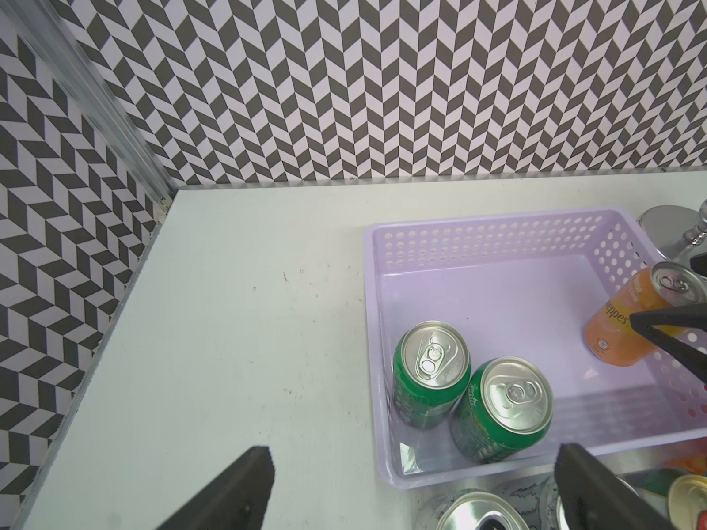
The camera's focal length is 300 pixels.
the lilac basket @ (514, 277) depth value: 0.418 metres
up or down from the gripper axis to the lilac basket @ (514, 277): Down
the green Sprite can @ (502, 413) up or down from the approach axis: Down
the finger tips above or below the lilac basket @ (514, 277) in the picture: Below
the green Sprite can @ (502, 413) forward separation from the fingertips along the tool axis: 0.090 metres
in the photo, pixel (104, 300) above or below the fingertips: Above
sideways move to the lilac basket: Right 0.165 metres
